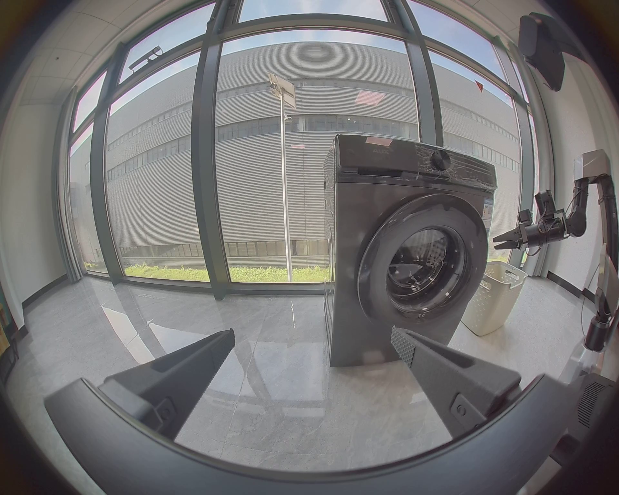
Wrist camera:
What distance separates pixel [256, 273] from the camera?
Pixel [256, 273] sits about 1199mm away.
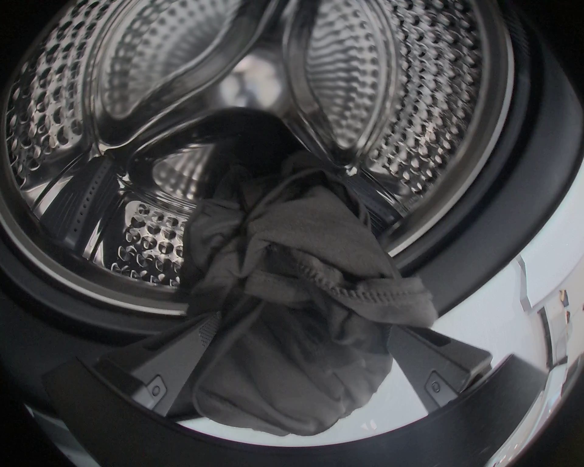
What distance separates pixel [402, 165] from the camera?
Pixel [402, 165] sits about 229mm away.
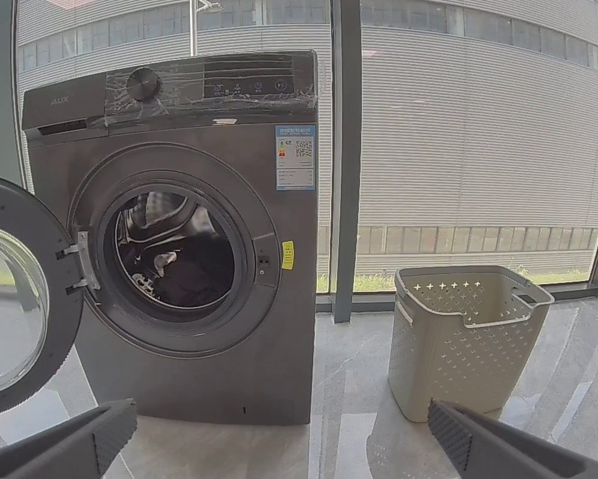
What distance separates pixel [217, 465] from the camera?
Pixel [217, 465] sits about 602mm away.
